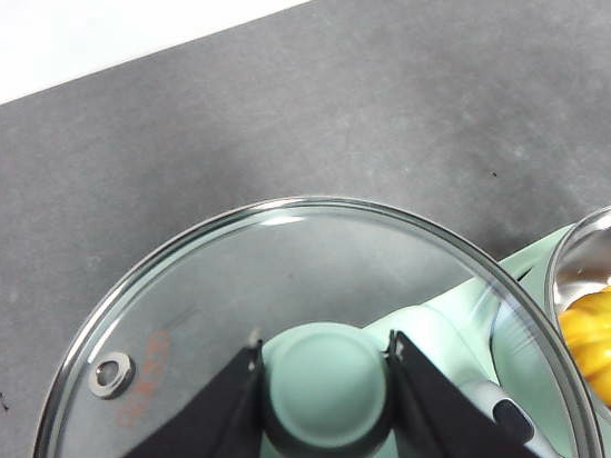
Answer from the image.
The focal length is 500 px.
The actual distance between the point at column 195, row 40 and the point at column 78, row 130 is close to 15.7 cm.
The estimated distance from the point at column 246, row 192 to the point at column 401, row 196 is 14.4 cm.
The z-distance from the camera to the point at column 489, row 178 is 48.4 cm.
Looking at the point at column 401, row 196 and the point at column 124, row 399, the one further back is the point at column 401, row 196.
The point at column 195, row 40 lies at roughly 55.1 cm from the camera.
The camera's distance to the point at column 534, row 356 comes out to 15.7 cm.
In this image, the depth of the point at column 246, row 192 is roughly 46.8 cm.
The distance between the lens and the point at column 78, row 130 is 49.2 cm.
